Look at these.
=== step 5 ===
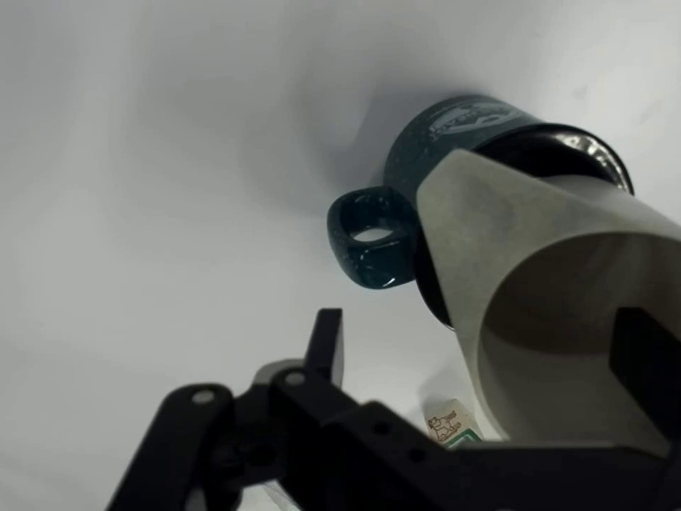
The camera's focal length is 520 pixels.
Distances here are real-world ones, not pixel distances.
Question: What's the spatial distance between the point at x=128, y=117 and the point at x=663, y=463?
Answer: My estimate is 0.262 meters.

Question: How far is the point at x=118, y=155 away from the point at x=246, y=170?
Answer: Estimated: 0.063 meters.

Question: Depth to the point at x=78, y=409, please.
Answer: 0.347 meters, roughly.

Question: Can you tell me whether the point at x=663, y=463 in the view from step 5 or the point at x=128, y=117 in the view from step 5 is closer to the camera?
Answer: The point at x=663, y=463 in the view from step 5 is closest.

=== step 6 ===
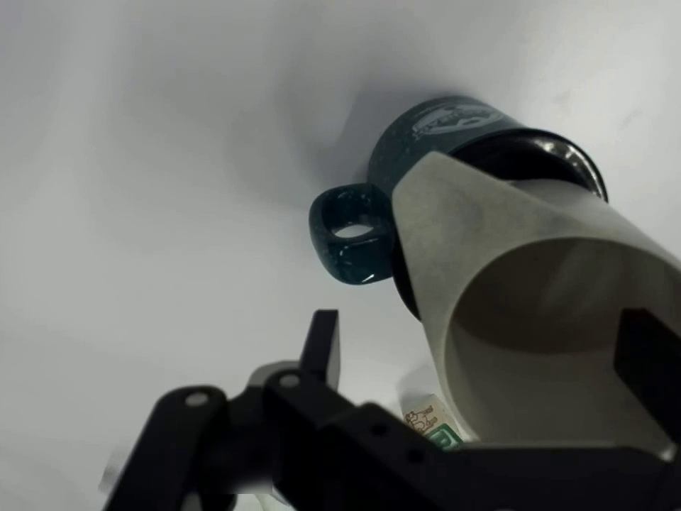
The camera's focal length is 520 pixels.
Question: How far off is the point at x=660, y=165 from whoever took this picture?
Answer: Maybe 0.325 meters.

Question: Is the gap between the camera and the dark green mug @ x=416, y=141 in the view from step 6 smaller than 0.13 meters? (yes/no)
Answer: no

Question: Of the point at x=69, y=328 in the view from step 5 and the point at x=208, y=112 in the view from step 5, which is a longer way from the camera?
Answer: Looks like the point at x=69, y=328 in the view from step 5.

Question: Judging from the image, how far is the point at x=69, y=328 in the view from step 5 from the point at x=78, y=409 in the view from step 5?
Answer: I get 0.063 meters.

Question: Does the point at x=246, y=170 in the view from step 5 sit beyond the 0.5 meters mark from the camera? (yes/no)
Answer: no

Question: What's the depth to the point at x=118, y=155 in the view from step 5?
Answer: Looks like 0.274 meters.

